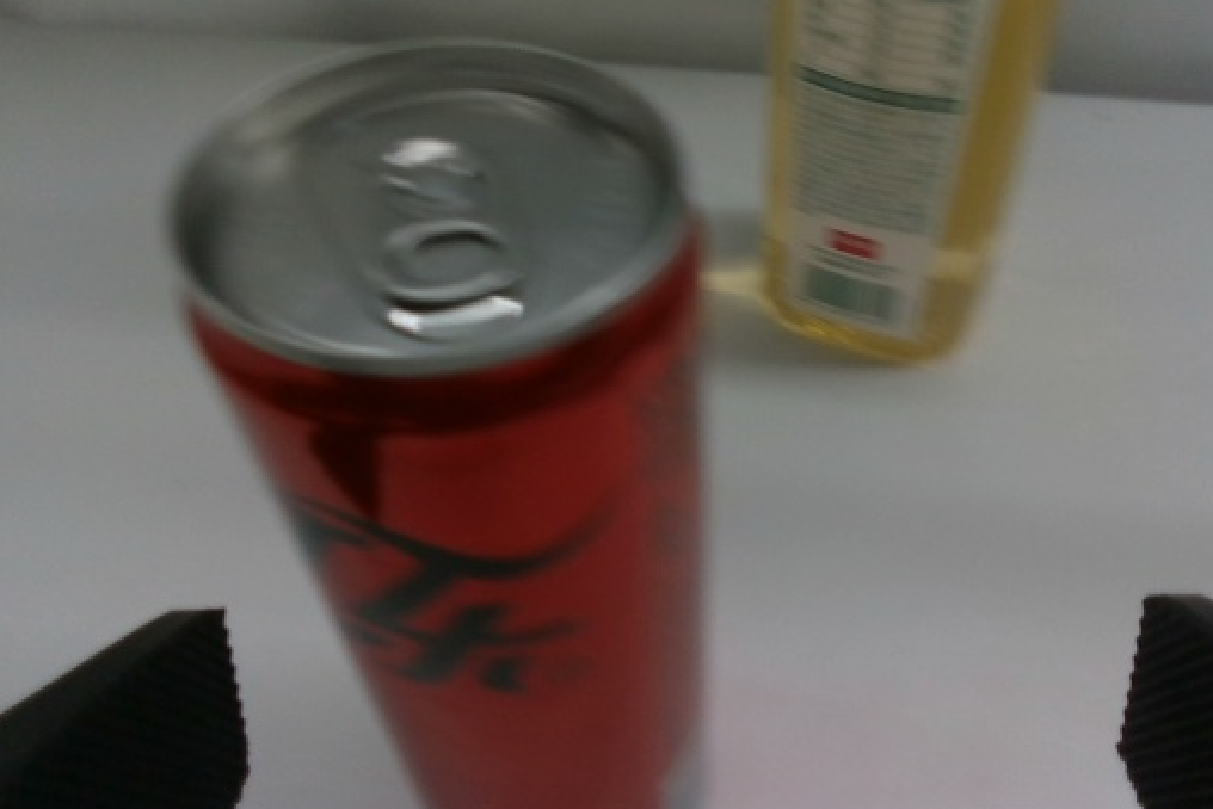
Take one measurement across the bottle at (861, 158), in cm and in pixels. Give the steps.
Physical size ≈ 5.7 cm
Edge pixels: (772, 155), (1013, 164)
Size in the image = √((1013 - 772)² + (164 - 155)²) = 241 px
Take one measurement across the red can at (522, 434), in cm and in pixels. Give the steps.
Physical size ≈ 6.1 cm
Edge pixels: (248, 436), (695, 433)
Size in the image = √((695 - 248)² + (436 - 433)²) = 447 px
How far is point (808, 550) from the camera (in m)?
0.253
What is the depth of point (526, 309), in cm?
12.5
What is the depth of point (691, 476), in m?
0.166
